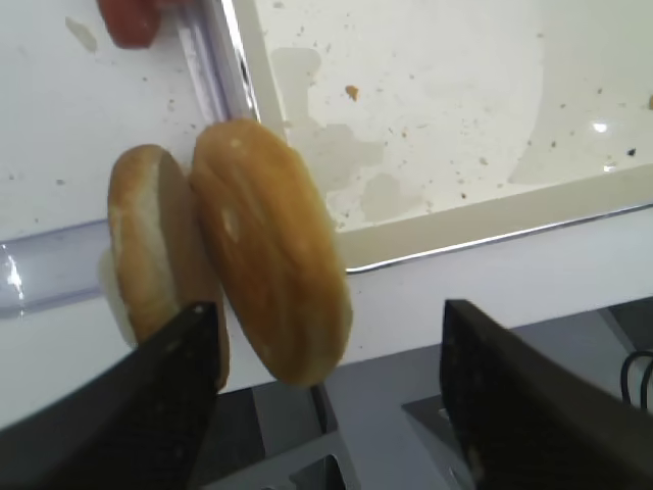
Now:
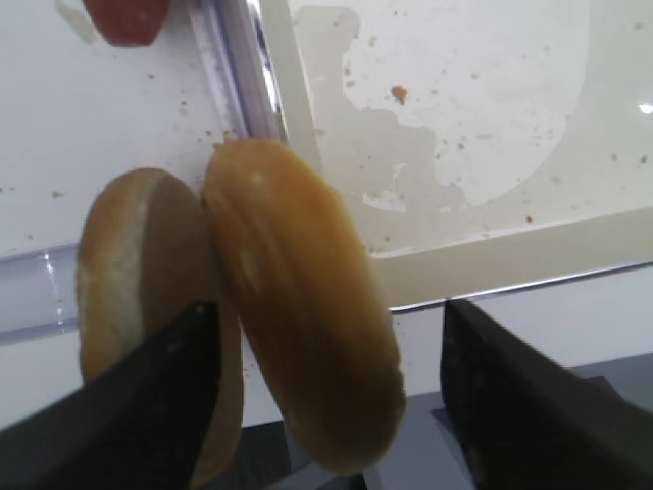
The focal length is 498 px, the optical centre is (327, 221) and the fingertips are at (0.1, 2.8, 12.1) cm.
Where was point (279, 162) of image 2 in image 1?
[253, 130]
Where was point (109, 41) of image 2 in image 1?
[115, 42]
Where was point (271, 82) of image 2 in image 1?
[247, 77]
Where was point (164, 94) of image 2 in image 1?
[155, 94]
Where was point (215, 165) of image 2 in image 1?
[202, 141]
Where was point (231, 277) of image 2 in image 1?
[214, 238]
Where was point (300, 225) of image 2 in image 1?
[272, 170]
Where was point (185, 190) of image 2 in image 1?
[178, 169]
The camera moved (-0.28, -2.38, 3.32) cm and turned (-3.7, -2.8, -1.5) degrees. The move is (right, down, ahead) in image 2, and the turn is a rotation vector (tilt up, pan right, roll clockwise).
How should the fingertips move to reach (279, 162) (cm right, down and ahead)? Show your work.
Same point in image 1: (253, 130)
Lens distortion: small
With the camera's turn undone = (253, 130) rotated by (3.7, 2.8, 1.5) degrees = (280, 95)
Disparity in y = 95 - 162 = -67 px
Pixels from centre = 95 - 221 = -126 px
Depth = (focal length * move down - pixels from centre * move ahead) / disparity = (498 * (-2.38) - (-126) * 3.32) / (-67) = (-1185.24 - (-418.32)) / (-67) = -766.92 / (-67) = 11.4 cm
Right of the camera = (x - centre x) * depth / focal length = (279 - 327) * 11.4 / 498 = -1.1 cm
Down from the camera = (y - centre y) * depth / focal length = (162 - 221) * 11.4 / 498 = -1.4 cm
From the fingertips = (right, down, depth) - fingertips = (-1.1, -1.4, 11.4) - (0.1, 2.8, 12.1) = (-1.2, -4.2, -0.7) cm
Is that point where the fingertips would close? no
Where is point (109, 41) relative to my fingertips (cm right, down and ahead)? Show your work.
Same point in image 1: (115, 42)
Lens distortion: small
With the camera's turn undone = (115, 42) rotated by (3.7, 2.8, 1.5) degrees = (143, 3)
Disparity in y = 3 - 41 = -38 px
Pixels from centre = 3 - 221 = -218 px
Depth = (focal length * move down - pixels from centre * move ahead) / disparity = (498 * (-2.38) - (-218) * 3.32) / (-38) = (-1185.24 - (-723.76)) / (-38) = -461.48 / (-38) = 12.1 cm
Right of the camera = (x - centre x) * depth / focal length = (109 - 327) * 12.1 / 498 = -5.3 cm
Down from the camera = (y - centre y) * depth / focal length = (41 - 221) * 12.1 / 498 = -4.4 cm
From the fingertips = (right, down, depth) - fingertips = (-5.3, -4.4, 12.1) - (0.1, 2.8, 12.1) = (-5.4, -7.2, 0.0) cm
Is that point where the fingertips would close? no
